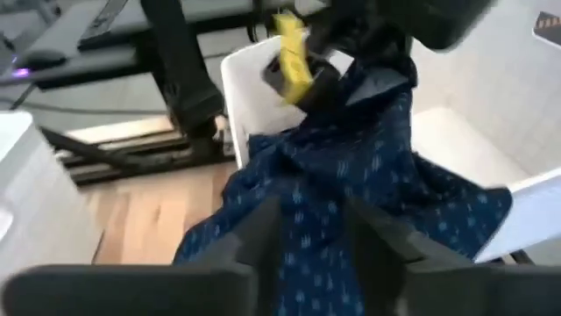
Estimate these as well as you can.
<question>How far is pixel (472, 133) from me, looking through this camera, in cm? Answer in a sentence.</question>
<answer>The camera sees pixel (472, 133) at a depth of 44.6 cm.</answer>
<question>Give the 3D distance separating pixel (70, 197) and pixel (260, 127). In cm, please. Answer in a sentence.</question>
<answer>A string stretched from pixel (70, 197) to pixel (260, 127) would measure 27.8 cm.</answer>
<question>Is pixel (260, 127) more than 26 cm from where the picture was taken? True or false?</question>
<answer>true</answer>
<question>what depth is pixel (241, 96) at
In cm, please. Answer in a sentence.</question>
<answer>Pixel (241, 96) sits 38.0 cm from the camera.</answer>
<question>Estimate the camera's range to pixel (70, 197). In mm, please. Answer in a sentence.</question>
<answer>In this image, the depth of pixel (70, 197) is roughly 384 mm.</answer>
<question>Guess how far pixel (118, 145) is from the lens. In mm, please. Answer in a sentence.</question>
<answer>Relative to the camera, pixel (118, 145) sits at a depth of 583 mm.</answer>
